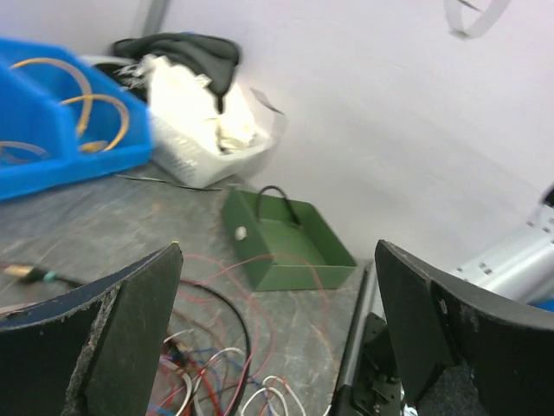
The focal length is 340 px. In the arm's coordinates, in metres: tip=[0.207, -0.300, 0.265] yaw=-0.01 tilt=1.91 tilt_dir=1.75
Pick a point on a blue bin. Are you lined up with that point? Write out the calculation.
Blue bin: at (33, 117)
Where the gripper would land if it went straight down: below the image
Gap right in the image ≈ -0.278 m
Gap up in the image ≈ 0.315 m
Image right, in the arm's axes = (cos(yaw), sin(yaw)) = (cos(-0.01), sin(-0.01)) = (1.000, -0.010)
Image up, in the arm's axes = (-sin(yaw), cos(yaw)) = (0.010, 1.000)
Move = gap right · image right + gap up · image up = -0.278 · (1.000, -0.010) + 0.315 · (0.010, 1.000) = (-0.275, 0.318) m
New position = tip + move = (0.207, -0.300) + (-0.275, 0.318) = (-0.068, 0.018) m
Length of the move = √((-0.275)² + 0.318²) = 0.420 m
Lined up (within 0.02 m)? 0.420 ≥ 0.02, so no
